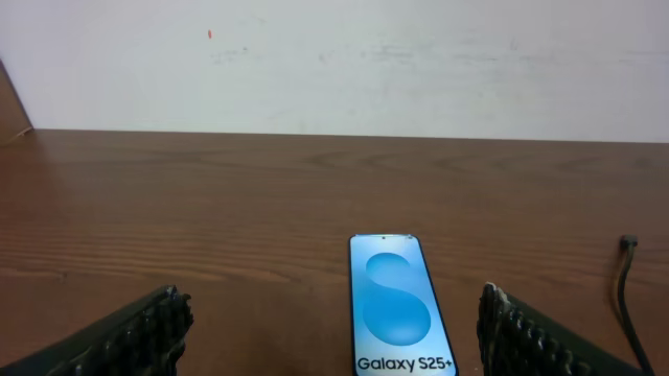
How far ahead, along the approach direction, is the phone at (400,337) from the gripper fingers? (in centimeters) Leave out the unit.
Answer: 11.4
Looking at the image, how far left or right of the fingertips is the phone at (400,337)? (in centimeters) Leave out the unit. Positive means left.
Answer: -5.0
